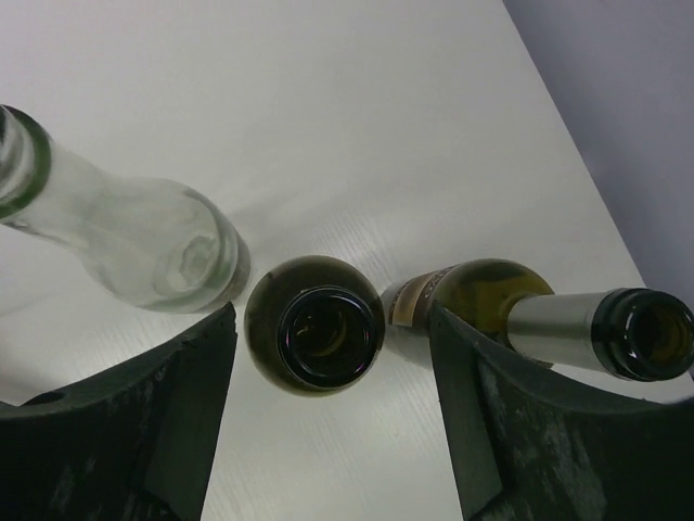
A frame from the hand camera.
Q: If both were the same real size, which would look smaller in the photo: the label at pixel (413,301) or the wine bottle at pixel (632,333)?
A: The label
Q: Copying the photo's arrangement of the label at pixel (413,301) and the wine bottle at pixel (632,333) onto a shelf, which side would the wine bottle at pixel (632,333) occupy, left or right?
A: Right
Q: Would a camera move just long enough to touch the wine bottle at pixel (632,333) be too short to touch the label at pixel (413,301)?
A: Yes
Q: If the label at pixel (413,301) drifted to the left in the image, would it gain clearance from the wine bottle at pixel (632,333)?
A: Yes
